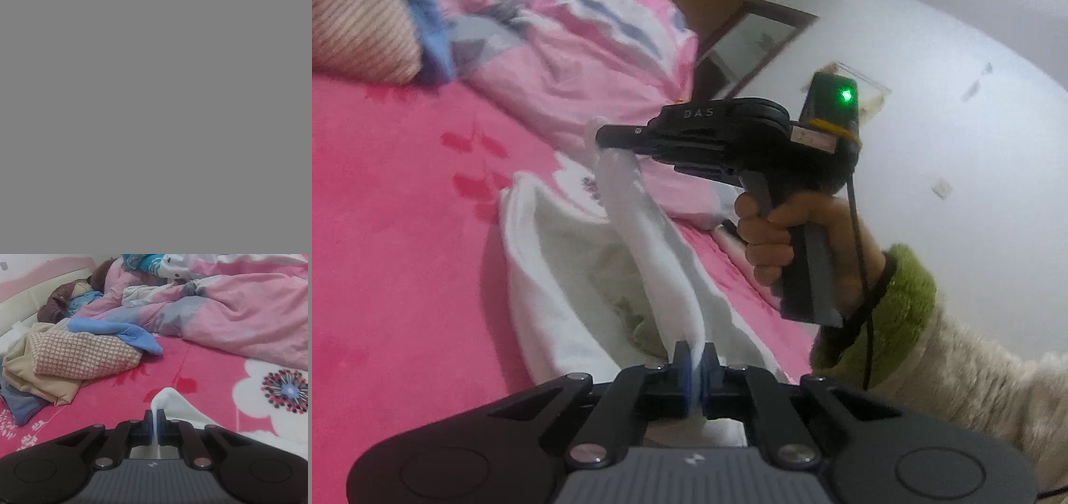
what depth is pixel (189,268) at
about 55.9 centimetres

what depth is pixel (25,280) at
about 75.6 centimetres

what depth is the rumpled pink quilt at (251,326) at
about 35.2 centimetres

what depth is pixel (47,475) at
about 4.3 centimetres

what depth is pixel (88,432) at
about 7.8 centimetres

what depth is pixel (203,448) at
about 6.7 centimetres

